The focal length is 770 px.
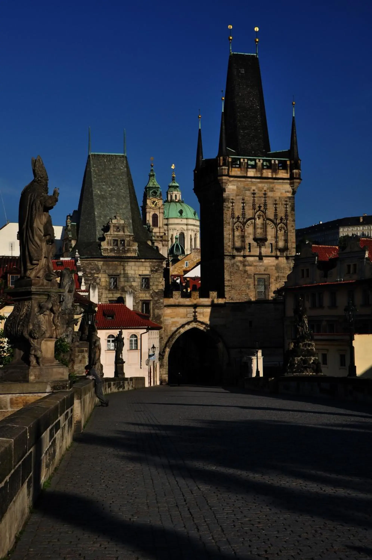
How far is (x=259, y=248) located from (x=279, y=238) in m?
2.14

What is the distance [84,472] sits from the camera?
8625 millimetres

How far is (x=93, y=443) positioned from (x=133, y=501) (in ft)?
14.0

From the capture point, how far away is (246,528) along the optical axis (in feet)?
19.4

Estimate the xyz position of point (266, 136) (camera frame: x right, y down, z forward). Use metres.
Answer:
(7.32, -13.06, 70.62)

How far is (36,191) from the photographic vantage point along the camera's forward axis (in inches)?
423

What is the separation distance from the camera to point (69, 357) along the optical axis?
882 inches

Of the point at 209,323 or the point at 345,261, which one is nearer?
the point at 345,261

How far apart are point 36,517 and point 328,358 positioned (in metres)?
41.4

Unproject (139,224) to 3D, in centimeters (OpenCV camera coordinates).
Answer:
(-406, -486, 6744)

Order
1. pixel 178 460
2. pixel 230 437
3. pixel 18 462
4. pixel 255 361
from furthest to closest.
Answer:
pixel 255 361 → pixel 230 437 → pixel 178 460 → pixel 18 462

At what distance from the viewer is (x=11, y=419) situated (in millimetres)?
6340

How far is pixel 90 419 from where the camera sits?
51.4ft

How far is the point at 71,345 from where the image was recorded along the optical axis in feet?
72.2

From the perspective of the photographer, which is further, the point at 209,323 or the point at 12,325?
the point at 209,323

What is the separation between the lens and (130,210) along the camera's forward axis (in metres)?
67.2

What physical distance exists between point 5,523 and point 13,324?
220 inches

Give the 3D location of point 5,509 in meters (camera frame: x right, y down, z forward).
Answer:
(-1.18, 1.50, 5.05)

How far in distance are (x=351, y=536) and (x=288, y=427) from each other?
288 inches

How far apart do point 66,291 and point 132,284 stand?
138ft

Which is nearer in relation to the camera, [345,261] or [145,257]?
[345,261]

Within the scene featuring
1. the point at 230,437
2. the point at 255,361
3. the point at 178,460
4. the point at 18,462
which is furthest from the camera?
the point at 255,361

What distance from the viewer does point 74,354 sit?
2366cm
